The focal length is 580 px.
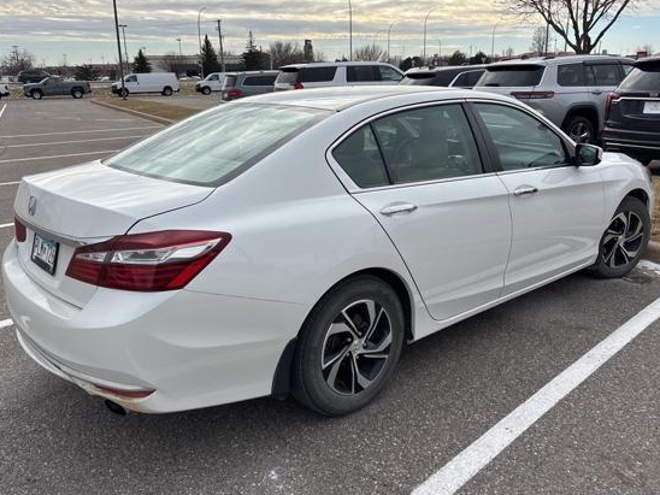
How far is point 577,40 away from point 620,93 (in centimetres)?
1674

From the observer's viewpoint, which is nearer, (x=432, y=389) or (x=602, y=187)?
(x=432, y=389)

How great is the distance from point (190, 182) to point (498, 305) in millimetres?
2238

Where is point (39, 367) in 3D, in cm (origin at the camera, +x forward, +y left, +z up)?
(341, 169, -70)

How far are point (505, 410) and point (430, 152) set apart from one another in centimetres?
141

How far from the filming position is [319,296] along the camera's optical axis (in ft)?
8.38

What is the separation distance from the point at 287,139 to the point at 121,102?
33.4 metres

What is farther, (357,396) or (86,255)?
(357,396)

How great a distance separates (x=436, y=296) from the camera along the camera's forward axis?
3139 mm

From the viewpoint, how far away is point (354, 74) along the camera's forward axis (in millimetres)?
16099

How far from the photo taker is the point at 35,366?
11.3 ft

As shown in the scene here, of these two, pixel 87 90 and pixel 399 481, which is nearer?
pixel 399 481

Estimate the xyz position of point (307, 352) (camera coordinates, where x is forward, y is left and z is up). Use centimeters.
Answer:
(261, 10, -47)

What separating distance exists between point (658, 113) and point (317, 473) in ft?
23.2

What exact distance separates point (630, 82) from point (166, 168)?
7202 mm

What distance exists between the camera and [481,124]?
3475mm

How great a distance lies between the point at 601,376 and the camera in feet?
10.7

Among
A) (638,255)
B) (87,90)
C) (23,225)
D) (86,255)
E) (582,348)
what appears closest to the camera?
(86,255)

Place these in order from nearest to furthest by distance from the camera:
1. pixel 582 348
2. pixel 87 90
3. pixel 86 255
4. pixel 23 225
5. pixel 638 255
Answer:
pixel 86 255
pixel 23 225
pixel 582 348
pixel 638 255
pixel 87 90

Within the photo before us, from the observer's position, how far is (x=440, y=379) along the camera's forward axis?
10.7ft

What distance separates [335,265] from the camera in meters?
2.58

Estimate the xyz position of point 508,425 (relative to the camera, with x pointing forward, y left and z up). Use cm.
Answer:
(283, -86, -86)

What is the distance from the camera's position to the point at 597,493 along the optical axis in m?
2.38
